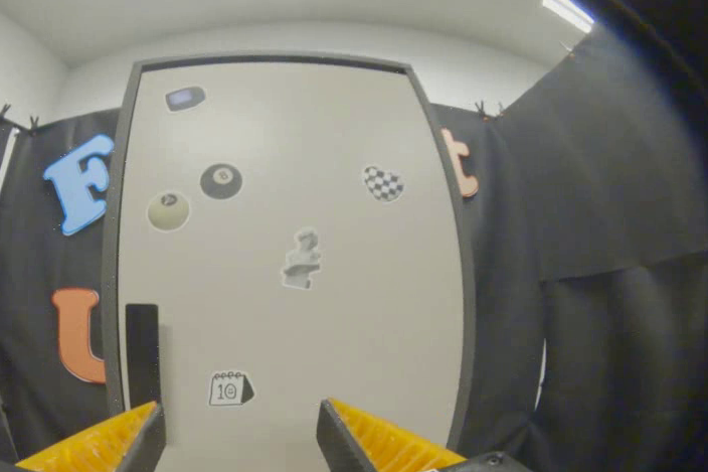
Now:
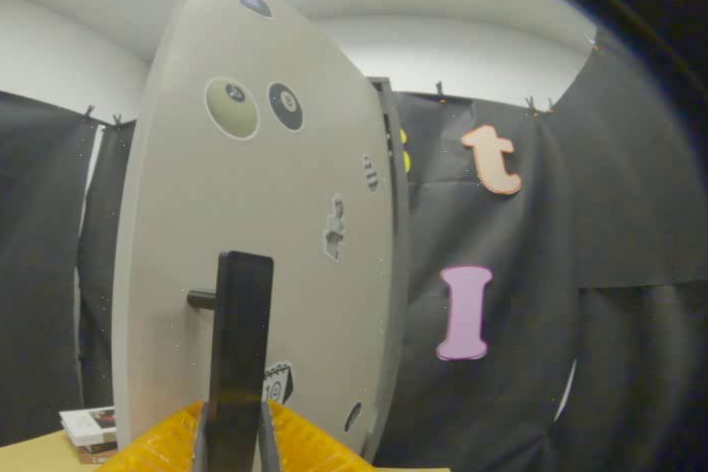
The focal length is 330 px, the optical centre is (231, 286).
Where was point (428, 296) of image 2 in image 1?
hidden
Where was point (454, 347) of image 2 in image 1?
hidden
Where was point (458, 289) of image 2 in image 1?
hidden
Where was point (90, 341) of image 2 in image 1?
[7, 382]
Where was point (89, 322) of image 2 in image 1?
[3, 361]
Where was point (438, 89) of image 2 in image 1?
hidden
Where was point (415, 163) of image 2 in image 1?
hidden
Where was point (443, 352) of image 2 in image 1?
hidden
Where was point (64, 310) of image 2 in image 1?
out of view
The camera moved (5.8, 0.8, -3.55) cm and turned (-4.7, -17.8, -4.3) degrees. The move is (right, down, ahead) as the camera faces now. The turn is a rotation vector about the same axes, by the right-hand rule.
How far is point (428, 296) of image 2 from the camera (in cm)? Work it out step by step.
In image 1: hidden, so can't triangulate
Estimated depth ≈ 88.2 cm
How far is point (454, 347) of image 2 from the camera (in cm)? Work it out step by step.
In image 1: hidden, so can't triangulate
Estimated depth ≈ 84.2 cm
